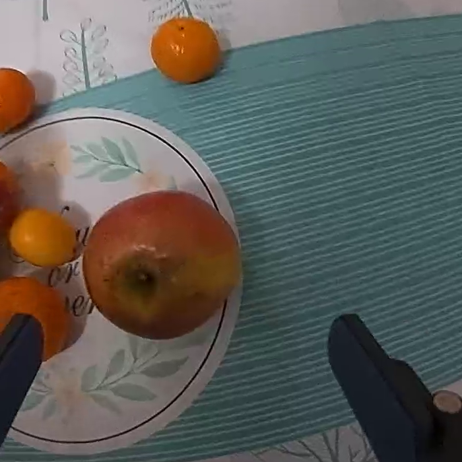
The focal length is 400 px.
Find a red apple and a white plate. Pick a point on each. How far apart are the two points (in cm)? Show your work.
Red apple: at (160, 260), depth: about 15.6 cm
White plate: at (116, 388), depth: about 19.3 cm
Offset in the image plane: about 7.8 cm
Depth offset = 19.3 - 15.6 = 3.7 cm
Straight-line distance = sqrt(offset in the image plane^2 + depth offset^2) = sqrt(7.8^2 + 3.7^2) = 8.6 cm
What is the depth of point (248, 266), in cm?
20.4
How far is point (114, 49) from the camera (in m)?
0.266
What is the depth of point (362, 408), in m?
0.084
